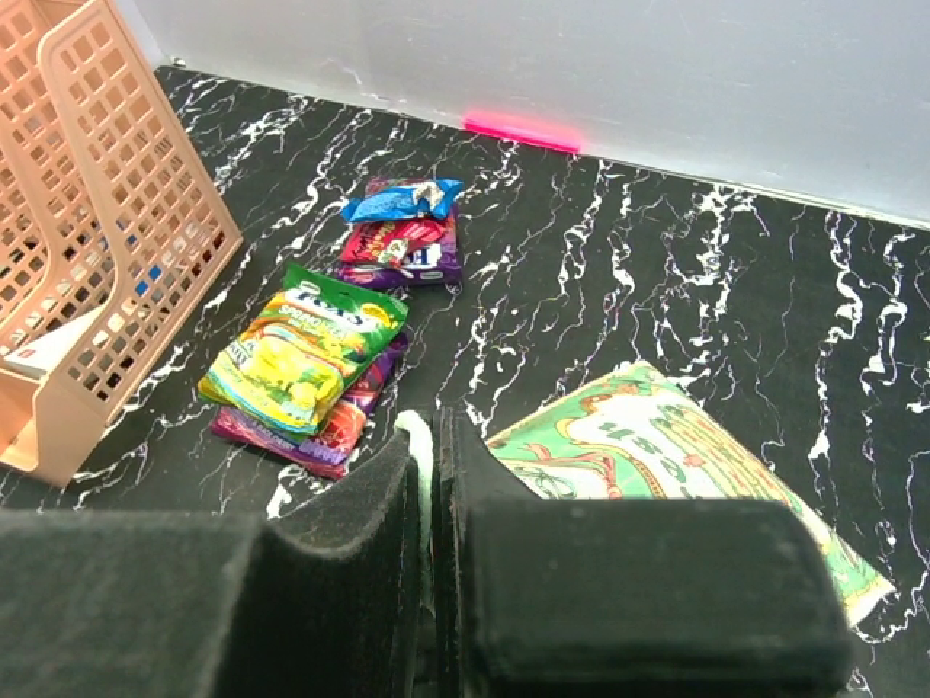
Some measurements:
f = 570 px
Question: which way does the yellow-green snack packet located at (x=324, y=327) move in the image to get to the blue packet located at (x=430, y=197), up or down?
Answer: up

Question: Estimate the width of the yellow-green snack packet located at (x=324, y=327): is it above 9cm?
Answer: yep

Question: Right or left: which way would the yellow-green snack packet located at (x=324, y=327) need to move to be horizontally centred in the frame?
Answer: right

